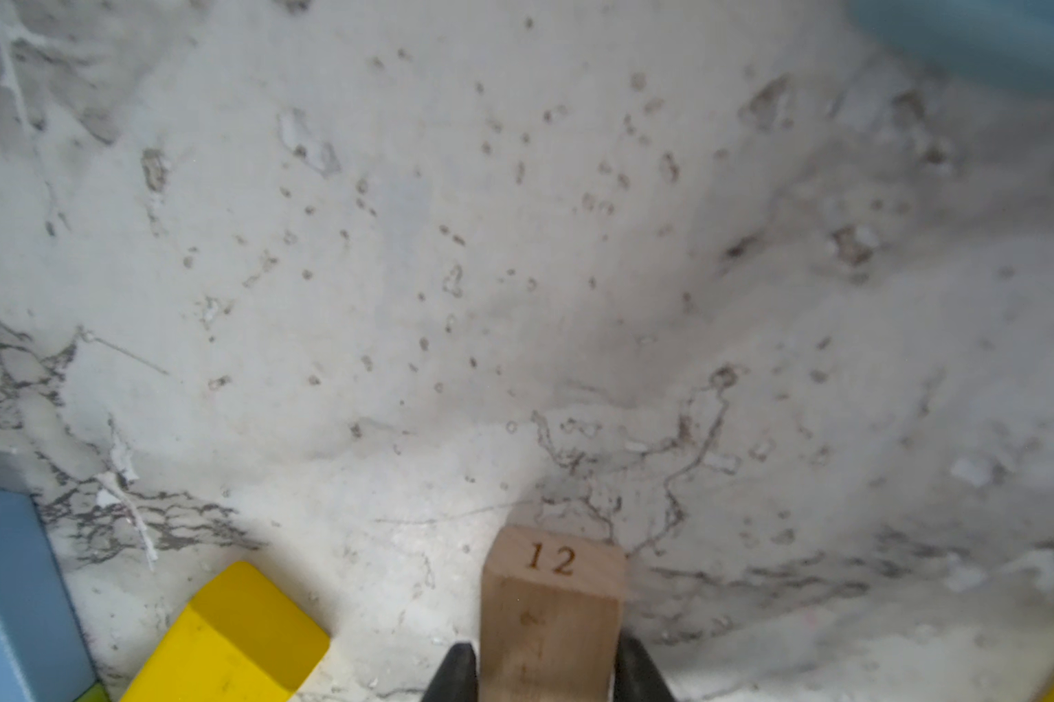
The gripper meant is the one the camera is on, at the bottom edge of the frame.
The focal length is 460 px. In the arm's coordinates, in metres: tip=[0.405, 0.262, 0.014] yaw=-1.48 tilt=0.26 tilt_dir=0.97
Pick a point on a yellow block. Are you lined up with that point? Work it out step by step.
Yellow block: at (233, 659)
Going straight down, the gripper lands at: (535, 672)
Offset right in the picture ≈ -0.065 m
Offset up in the picture ≈ -0.002 m
Picture right, in the arm's axes = (cos(yaw), sin(yaw)) = (cos(-1.48), sin(-1.48)) = (0.091, -0.996)
Picture up, in the arm's axes = (-sin(yaw), cos(yaw)) = (0.996, 0.091)
Move = offset right × picture right + offset up × picture up = -0.065 × (0.091, -0.996) + (-0.002) × (0.996, 0.091) = (-0.008, 0.065) m
Target = tip + move = (0.405, 0.262) + (-0.008, 0.065) = (0.397, 0.327) m
Length of the move = √((-0.008)² + 0.065²) = 0.065 m
Lined up (within 0.02 m)? 0.065 ≥ 0.02, so no
